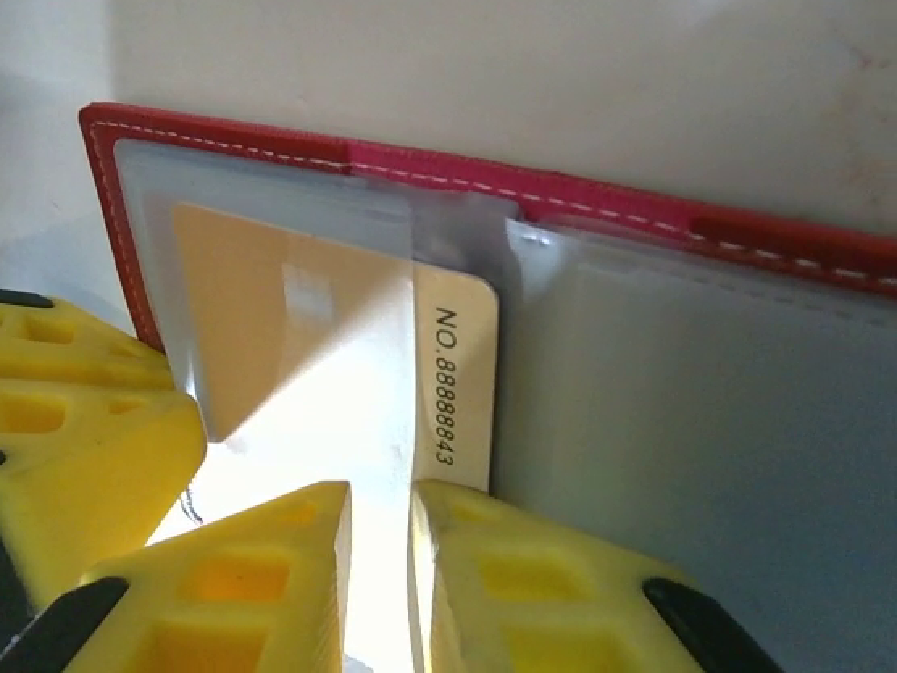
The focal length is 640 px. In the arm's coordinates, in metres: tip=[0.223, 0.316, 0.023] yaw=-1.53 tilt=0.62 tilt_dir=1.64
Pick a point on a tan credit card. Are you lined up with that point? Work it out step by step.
Tan credit card: at (267, 302)
Going straight down, the gripper lands at: (404, 493)
Error right in the picture ~ -0.026 m
Error up in the picture ~ 0.025 m
Picture right, in the arm's axes = (cos(yaw), sin(yaw)) = (cos(-1.53), sin(-1.53)) = (0.041, -0.999)
Picture up, in the arm's axes = (-sin(yaw), cos(yaw)) = (0.999, 0.041)
Move = error right * picture right + error up * picture up = -0.026 * (0.041, -0.999) + 0.025 * (0.999, 0.041) = (0.024, 0.027) m
Target = tip + move = (0.223, 0.316) + (0.024, 0.027) = (0.247, 0.343) m
Distance to move = sqrt(0.024**2 + 0.027**2) = 0.036 m
Lined up (within 0.02 m)? 0.036 >= 0.02, so no
